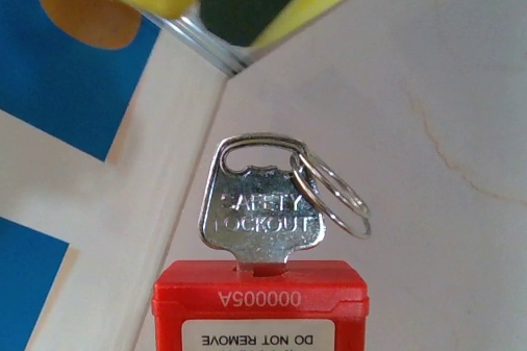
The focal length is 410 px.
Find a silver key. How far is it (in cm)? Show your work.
Location: (256, 217)
Edge pixels: (200, 216), (298, 191)
Span in the image = sqrt((298 - 200)^2 + (216 - 191)^2) = 101 px
Physical span: about 2.0 cm
Distance from the camera = focal length * physical span / span in the image = 410 * 2.0 / 101 = 8.1 cm
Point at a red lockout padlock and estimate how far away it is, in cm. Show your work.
Location: (260, 333)
Edge pixels: (153, 309), (366, 311)
Span in the image = sqrt((366 - 153)^2 + (311 - 309)^2) = 213 px
Physical span: about 3.7 cm
Distance from the camera = focal length * physical span / span in the image = 410 * 3.7 / 213 = 7.1 cm
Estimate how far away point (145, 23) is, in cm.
64.1
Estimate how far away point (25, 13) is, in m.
0.538
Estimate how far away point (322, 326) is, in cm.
7.1
